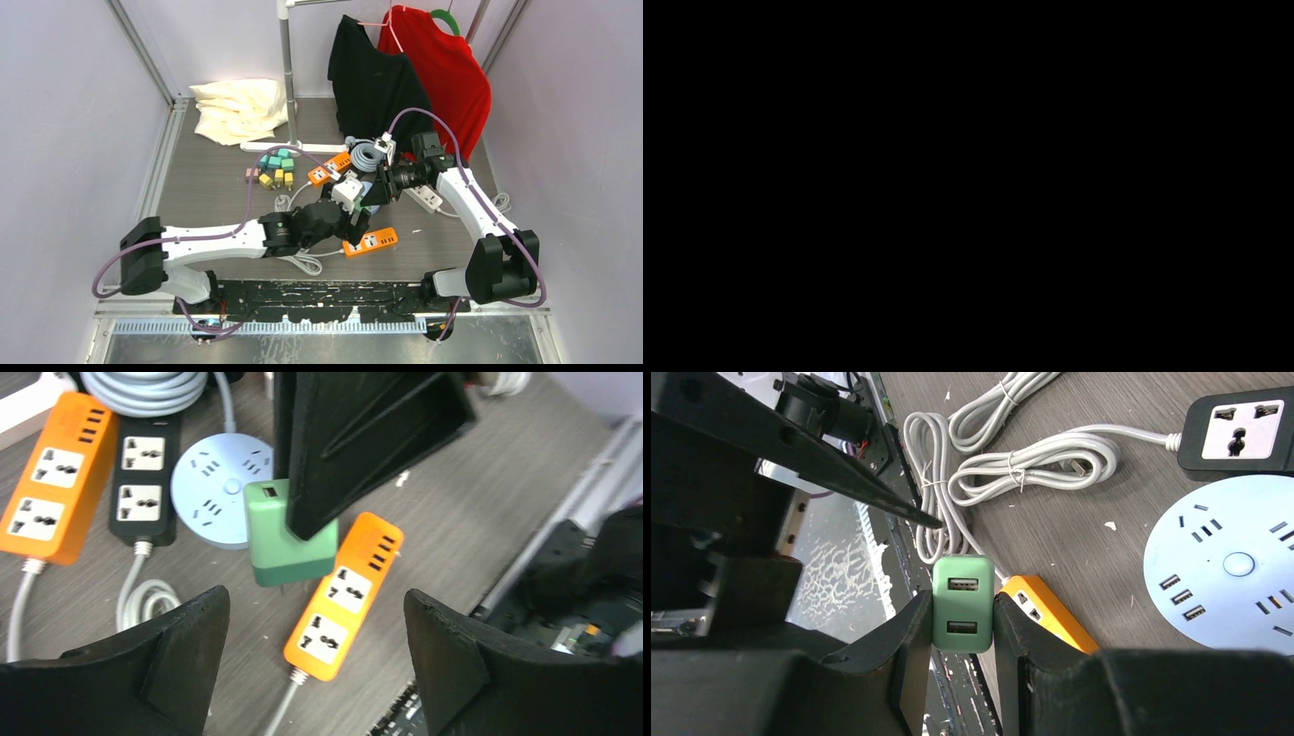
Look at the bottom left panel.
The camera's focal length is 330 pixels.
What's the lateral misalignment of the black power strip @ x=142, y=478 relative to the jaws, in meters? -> 0.158 m left
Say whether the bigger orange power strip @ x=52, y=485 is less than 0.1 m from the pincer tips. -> no
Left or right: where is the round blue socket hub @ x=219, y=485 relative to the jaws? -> left
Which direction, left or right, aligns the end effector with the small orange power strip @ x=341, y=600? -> right
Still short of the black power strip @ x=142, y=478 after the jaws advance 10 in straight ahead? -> no
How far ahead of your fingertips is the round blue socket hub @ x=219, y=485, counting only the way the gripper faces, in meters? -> about 0.160 m
